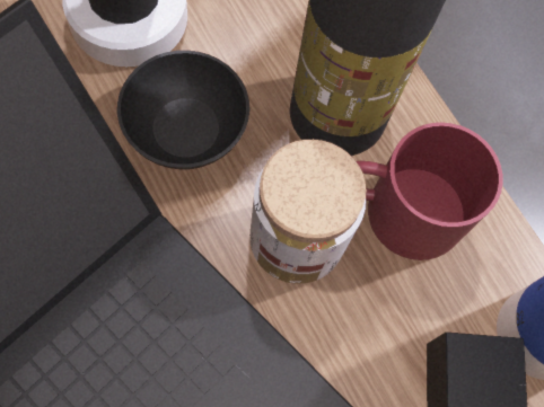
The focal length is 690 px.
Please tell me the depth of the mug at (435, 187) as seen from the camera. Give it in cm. 60.2 cm.
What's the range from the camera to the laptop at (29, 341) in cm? 52.5 cm.
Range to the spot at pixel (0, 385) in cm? 51.1 cm.
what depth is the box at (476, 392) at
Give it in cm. 49.2 cm.
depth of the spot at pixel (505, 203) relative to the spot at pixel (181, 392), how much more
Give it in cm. 8.8 cm.
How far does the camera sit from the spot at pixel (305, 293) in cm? 56.4 cm.
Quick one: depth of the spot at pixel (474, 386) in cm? 49.4 cm.
